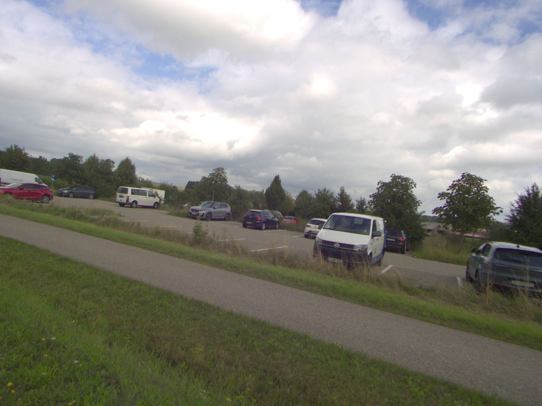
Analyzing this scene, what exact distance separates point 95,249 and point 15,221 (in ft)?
19.2

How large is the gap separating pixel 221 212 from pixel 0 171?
36727mm

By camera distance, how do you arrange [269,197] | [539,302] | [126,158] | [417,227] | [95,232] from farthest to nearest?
[126,158]
[269,197]
[417,227]
[95,232]
[539,302]

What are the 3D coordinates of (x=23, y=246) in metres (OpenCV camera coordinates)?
(-6.36, 1.09, 8.24)

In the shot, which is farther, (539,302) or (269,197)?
(269,197)

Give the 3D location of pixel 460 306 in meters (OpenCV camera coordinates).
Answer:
(4.85, 2.56, 8.79)

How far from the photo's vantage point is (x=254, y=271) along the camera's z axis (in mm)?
8962

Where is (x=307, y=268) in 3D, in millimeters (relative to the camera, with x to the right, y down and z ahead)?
(1166, 2067, 10984)

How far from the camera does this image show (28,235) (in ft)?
32.4

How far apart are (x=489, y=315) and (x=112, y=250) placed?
391 inches

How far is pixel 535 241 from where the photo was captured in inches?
1087

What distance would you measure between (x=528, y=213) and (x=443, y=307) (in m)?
27.1

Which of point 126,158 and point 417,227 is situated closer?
point 417,227

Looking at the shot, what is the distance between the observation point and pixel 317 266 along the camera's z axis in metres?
10.9

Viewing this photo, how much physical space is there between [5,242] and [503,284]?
13474 millimetres

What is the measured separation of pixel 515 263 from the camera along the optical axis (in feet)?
31.2

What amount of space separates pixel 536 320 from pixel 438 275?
521 centimetres

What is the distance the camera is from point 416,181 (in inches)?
1073

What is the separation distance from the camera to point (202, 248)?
41.7 ft

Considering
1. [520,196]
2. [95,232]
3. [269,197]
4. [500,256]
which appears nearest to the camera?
[500,256]

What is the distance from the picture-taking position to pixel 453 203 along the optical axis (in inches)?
862

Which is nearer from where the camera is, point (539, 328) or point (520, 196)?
point (539, 328)

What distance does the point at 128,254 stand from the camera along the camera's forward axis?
355 inches
